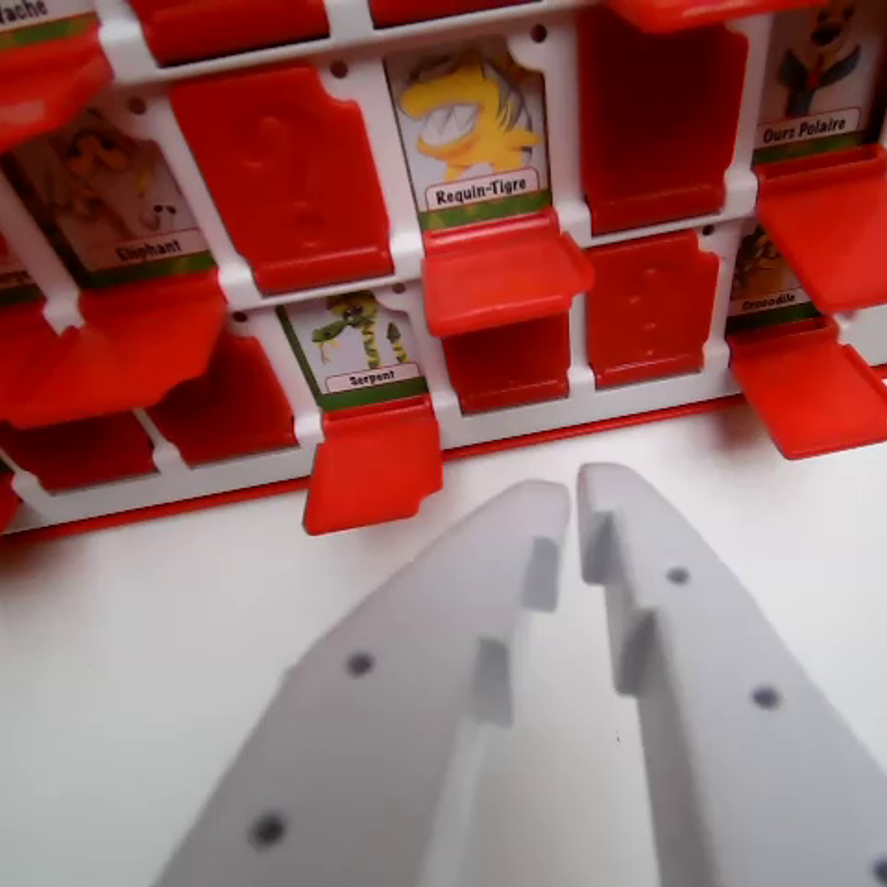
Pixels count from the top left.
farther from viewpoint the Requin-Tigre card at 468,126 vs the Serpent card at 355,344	the Serpent card
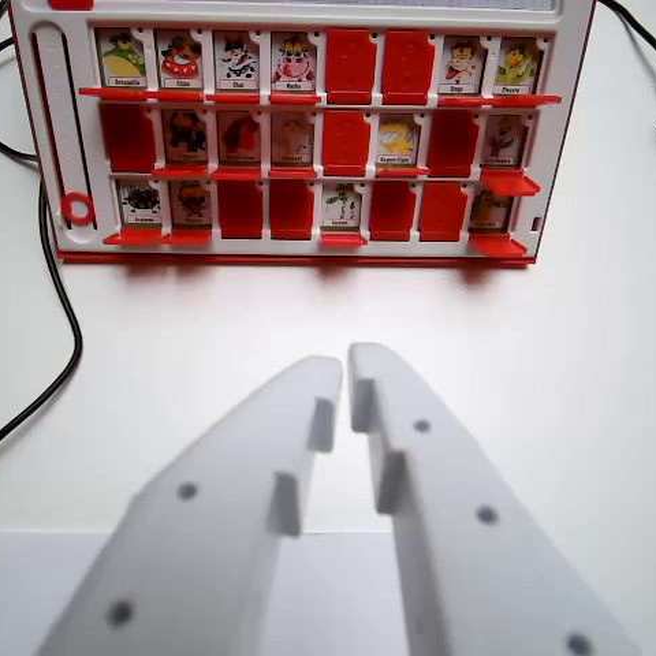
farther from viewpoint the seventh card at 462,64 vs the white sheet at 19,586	the seventh card
